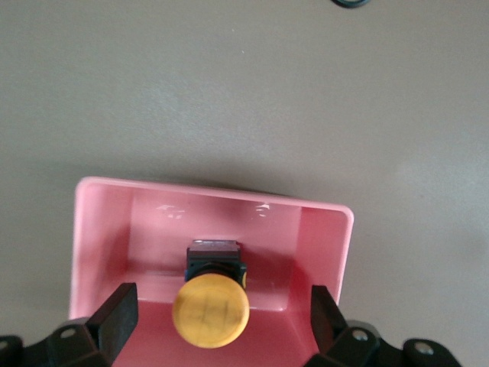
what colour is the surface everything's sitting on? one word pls Grey
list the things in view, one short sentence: A pink bin, a round yellow object, a small dark item, two black gripper fingers and part of a dark round object at the top edge.
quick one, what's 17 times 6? It's 102
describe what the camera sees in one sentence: A wrist or gripper camera looks down at a pink bin holding a round yellow object and a small dark item, with two black gripper fingers at the bottom edge.
my fingertips and the pink bin at column 153, row 221, less than 40 mm apart? No
